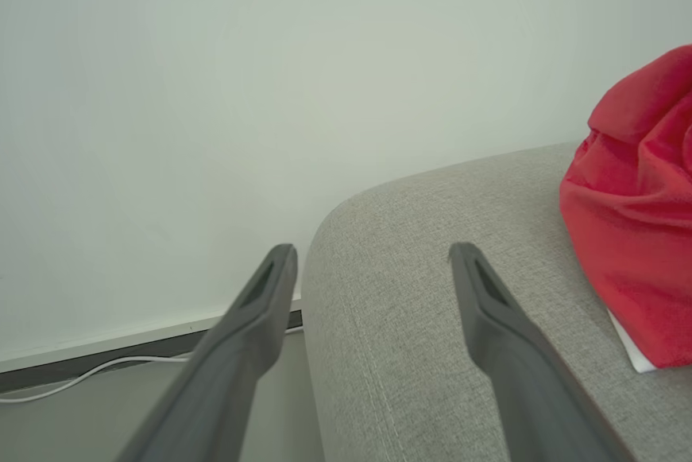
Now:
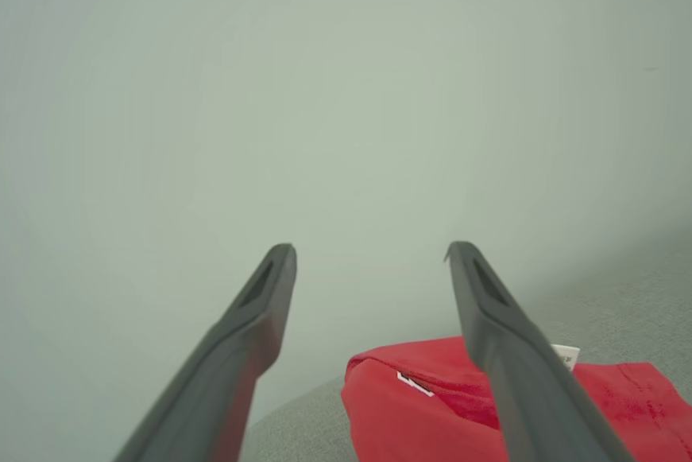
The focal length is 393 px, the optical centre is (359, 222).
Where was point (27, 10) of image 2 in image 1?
out of view
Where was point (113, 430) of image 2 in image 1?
[249, 238]
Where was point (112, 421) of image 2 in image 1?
[250, 229]
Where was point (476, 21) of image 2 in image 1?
out of view
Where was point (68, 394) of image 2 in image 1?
[214, 195]
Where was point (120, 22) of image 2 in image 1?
out of view
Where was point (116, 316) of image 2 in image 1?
[266, 119]
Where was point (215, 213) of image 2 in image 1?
[380, 6]
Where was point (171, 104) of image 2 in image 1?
out of view
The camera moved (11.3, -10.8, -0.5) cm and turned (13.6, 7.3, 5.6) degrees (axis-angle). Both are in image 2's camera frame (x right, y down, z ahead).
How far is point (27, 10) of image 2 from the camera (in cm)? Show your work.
In image 1: out of view, so can't triangulate
Depth ≈ 33.2 cm
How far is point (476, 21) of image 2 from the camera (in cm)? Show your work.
In image 1: out of view, so can't triangulate
Depth ≈ 41.2 cm
